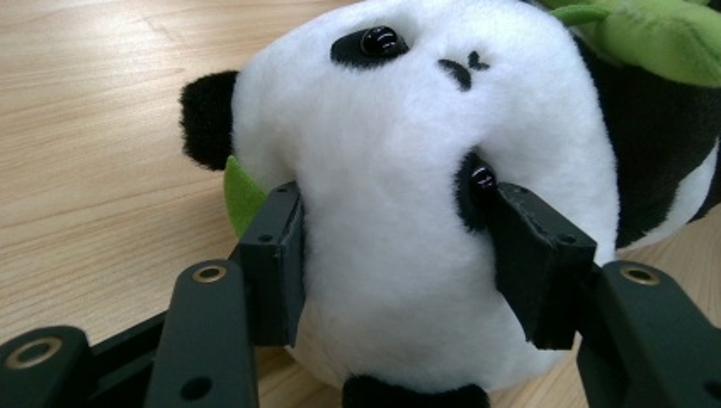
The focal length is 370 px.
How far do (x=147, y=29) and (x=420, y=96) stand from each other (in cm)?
19.9

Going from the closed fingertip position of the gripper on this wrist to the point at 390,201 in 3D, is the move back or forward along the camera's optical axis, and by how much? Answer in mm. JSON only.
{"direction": "back", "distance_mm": 21}

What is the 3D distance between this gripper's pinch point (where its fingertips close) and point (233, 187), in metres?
0.051

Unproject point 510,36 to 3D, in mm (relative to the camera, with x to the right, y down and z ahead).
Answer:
(38, -42, 93)

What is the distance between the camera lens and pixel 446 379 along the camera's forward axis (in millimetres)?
89

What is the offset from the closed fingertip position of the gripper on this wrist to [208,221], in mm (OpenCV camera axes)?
(-74, 5, 43)

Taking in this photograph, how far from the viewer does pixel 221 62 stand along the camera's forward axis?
0.215 metres

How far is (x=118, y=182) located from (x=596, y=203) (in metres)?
0.171

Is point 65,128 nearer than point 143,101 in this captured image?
Yes

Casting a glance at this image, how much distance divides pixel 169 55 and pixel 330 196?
0.573 feet

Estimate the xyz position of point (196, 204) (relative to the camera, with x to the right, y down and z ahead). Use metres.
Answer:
(-0.070, 0.000, 0.158)

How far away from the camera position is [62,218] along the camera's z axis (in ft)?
0.454

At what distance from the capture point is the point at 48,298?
0.123 meters

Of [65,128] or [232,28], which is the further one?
[232,28]

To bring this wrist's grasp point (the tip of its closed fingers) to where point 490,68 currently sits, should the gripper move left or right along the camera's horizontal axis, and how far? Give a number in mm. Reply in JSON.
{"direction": "right", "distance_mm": 22}

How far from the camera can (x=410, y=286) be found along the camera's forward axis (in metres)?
0.084

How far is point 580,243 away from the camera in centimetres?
6.5

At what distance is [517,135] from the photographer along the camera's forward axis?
3.26 inches

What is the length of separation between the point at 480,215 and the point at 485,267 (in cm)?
1.2

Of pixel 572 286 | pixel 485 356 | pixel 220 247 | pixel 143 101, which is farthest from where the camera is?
pixel 143 101

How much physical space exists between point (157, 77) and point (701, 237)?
0.360 metres

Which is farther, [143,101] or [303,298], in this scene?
[143,101]

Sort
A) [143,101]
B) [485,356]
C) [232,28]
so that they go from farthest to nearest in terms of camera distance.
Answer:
[232,28], [143,101], [485,356]

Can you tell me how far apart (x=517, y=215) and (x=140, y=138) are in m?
0.166

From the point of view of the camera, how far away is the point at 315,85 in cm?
10.0

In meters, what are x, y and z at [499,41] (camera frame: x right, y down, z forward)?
(0.035, -0.041, 0.092)

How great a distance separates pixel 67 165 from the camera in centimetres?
15.1
